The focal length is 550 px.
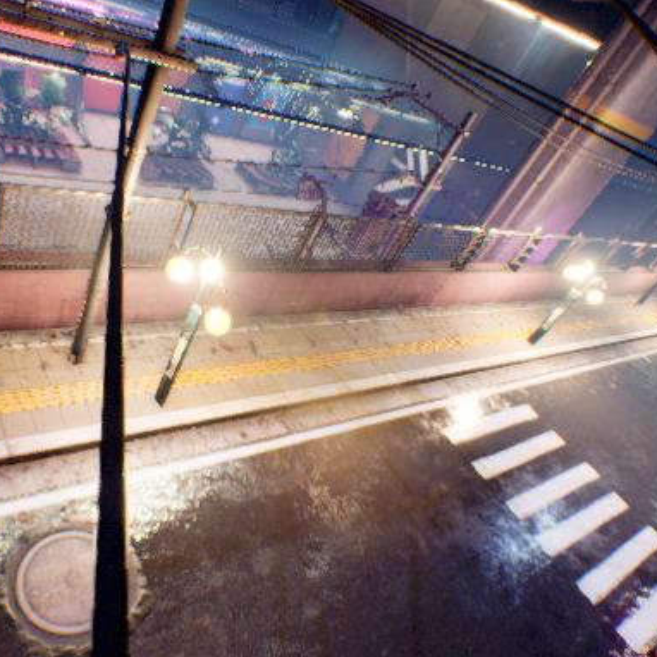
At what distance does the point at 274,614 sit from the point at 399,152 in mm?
28563

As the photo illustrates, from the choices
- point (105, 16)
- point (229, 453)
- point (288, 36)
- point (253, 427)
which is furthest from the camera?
point (288, 36)

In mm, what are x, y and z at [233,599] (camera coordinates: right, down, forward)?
(-1082, 2997, 5982)

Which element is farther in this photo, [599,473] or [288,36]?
[288,36]

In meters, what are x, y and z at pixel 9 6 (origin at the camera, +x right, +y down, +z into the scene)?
(-2.60, -2.62, 4.15)

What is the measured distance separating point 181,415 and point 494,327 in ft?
31.5

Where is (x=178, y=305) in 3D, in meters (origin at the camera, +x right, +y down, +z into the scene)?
(-2.43, -0.36, 8.51)

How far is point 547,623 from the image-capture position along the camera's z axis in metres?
8.06

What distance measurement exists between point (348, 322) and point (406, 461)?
3.28m

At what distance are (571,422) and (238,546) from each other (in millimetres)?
9156

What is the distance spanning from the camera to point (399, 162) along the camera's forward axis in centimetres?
3125

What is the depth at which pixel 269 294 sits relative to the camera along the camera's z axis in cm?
972

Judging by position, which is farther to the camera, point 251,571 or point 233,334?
point 233,334

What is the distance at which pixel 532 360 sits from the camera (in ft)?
47.6

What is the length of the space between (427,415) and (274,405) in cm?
343

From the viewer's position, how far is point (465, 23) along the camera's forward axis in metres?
29.1

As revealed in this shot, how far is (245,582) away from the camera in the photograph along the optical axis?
20.4 feet

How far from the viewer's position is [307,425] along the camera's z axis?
28.6 ft

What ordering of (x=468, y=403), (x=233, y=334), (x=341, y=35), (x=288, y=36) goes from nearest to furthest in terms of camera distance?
(x=233, y=334) → (x=468, y=403) → (x=288, y=36) → (x=341, y=35)

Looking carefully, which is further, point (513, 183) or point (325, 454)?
point (513, 183)

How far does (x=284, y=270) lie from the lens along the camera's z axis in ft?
31.0

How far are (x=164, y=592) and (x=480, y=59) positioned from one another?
29514 millimetres

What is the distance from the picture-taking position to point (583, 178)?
1750cm
